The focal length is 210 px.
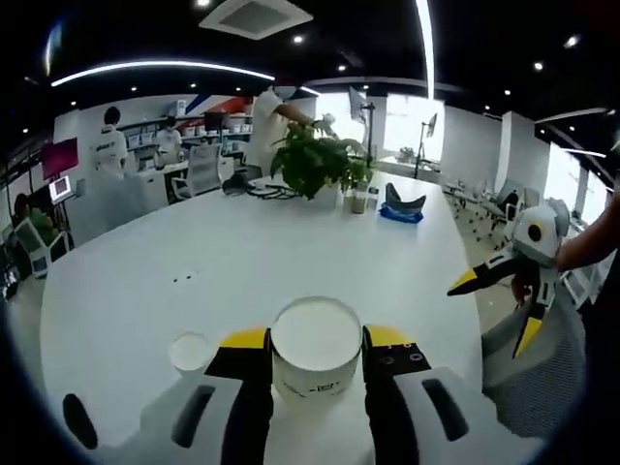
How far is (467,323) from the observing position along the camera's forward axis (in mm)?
290

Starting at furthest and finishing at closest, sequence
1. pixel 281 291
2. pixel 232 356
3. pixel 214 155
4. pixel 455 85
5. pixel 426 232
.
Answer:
1. pixel 455 85
2. pixel 214 155
3. pixel 426 232
4. pixel 281 291
5. pixel 232 356

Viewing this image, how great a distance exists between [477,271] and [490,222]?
4499 millimetres

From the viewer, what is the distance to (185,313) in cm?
30.0

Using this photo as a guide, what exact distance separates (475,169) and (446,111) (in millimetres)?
1712

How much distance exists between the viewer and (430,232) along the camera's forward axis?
0.66 meters

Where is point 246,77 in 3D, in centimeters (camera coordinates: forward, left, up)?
(415.4, 182.8, 417.0)

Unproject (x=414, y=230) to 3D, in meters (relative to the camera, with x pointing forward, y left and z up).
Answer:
(0.668, -0.354, 0.006)

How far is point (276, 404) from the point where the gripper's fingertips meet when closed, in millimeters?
180

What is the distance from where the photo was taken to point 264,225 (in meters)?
0.66

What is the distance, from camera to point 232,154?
15.351 feet

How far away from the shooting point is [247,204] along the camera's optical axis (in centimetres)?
82.9

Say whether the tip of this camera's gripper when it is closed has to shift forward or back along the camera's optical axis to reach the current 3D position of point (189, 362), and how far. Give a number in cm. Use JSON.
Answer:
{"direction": "forward", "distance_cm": 2.6}

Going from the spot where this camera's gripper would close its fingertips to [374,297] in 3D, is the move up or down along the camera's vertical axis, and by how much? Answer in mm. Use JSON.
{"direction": "down", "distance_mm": 79}

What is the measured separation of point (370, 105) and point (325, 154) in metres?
1.78

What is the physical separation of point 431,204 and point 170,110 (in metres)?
5.81

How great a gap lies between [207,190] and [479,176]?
5.88 metres

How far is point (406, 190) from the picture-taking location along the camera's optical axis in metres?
1.23

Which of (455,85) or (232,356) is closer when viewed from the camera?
(232,356)

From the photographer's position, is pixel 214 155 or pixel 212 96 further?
pixel 212 96

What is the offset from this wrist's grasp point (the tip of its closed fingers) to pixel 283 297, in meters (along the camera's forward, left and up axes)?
(0.244, 0.055, -0.073)

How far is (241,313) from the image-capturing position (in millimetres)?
324

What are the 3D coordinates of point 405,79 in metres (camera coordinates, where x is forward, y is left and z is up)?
(3.713, -2.280, 3.795)

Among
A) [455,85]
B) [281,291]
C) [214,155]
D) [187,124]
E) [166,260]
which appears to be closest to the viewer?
[281,291]

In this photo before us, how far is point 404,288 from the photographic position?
0.40 metres

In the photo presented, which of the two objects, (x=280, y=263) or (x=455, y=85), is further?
(x=455, y=85)

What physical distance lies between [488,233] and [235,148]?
5.99 meters
